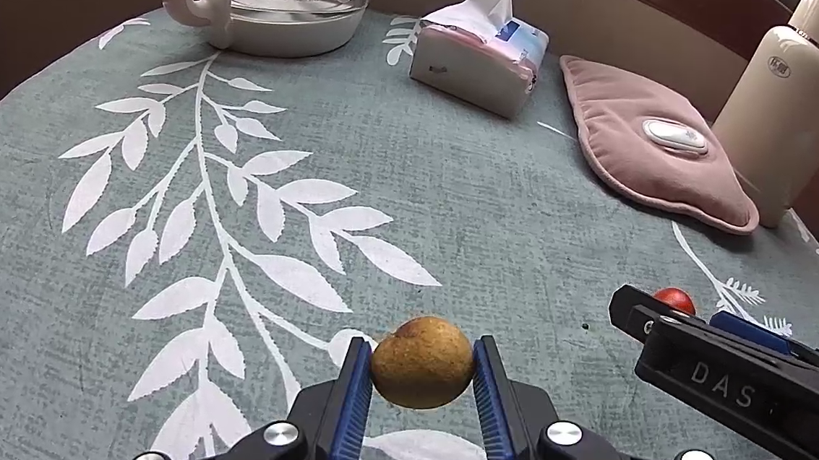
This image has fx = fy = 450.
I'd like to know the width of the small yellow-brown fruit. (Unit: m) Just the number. 0.027
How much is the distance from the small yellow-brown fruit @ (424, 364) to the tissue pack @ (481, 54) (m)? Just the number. 0.267
